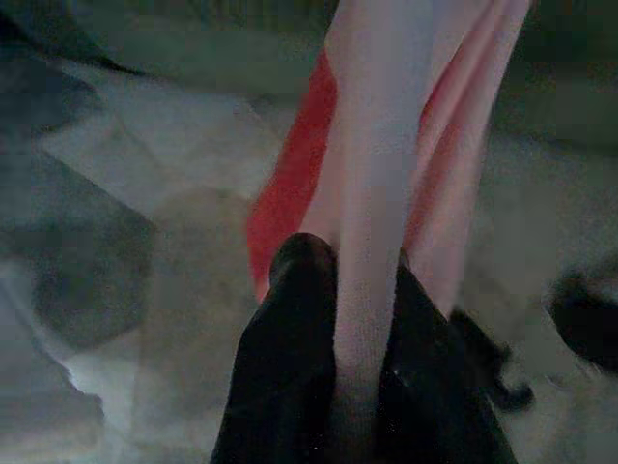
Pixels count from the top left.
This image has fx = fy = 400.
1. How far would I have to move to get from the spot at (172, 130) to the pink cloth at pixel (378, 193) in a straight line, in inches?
32.5in.
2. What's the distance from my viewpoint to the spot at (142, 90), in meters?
0.838m.
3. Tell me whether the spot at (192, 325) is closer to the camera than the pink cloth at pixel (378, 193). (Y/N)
N.
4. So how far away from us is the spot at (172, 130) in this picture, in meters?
0.804m.
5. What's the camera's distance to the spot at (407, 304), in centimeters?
6.4cm.
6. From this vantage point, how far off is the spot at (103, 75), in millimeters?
846mm.
